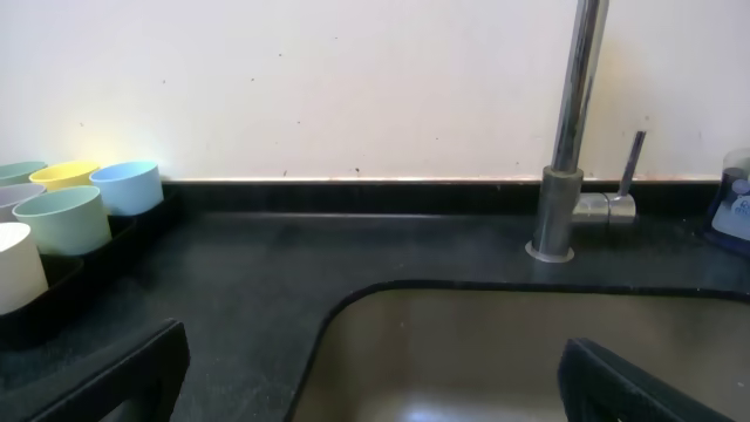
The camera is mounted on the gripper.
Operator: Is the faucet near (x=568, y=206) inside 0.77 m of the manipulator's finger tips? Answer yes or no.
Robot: Yes.
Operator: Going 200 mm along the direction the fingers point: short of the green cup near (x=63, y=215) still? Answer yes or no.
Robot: Yes.
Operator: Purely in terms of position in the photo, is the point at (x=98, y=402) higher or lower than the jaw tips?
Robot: The point at (x=98, y=402) is lower in the photo.
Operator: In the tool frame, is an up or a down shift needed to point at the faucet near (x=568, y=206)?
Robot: To aim directly at the faucet near (x=568, y=206), the end effector must shift, in its own frame, down.
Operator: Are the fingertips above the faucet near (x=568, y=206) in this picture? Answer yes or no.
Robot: No.
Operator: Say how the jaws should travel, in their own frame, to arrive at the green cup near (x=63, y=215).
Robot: The TCP reaches the green cup near (x=63, y=215) after a tool-frame translation of 0.317 m to the left, 0.106 m down and 0.262 m forward.
